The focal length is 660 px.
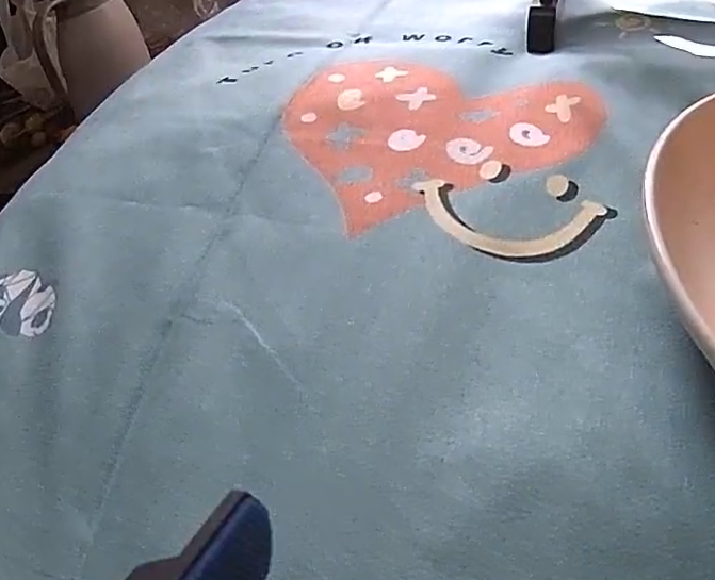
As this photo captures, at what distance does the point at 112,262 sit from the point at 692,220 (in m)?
0.234

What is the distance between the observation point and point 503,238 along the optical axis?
0.808 ft

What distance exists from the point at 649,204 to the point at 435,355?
0.086 meters

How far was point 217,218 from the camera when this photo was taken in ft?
0.906

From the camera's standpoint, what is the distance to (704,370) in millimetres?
188

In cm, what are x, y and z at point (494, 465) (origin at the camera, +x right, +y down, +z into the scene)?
(3.8, 5.0, 17.9)

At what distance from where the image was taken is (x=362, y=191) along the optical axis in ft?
0.904

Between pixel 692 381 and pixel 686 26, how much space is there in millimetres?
298

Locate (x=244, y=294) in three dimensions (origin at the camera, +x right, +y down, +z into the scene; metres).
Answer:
(-0.043, 0.001, 0.243)

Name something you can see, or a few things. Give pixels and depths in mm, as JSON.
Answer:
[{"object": "plate", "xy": [696, 191], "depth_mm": 227}, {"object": "white jug", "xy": [94, 36], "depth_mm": 813}]

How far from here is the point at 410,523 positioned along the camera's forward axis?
0.172 metres

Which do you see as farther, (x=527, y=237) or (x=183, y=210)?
(x=183, y=210)

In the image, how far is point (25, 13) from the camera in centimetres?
89.0

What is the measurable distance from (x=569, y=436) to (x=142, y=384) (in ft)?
0.476

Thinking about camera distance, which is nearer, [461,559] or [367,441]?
[461,559]

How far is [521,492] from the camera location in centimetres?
17.2

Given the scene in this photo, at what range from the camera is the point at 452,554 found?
0.163 metres

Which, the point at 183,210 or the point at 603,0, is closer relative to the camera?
the point at 183,210
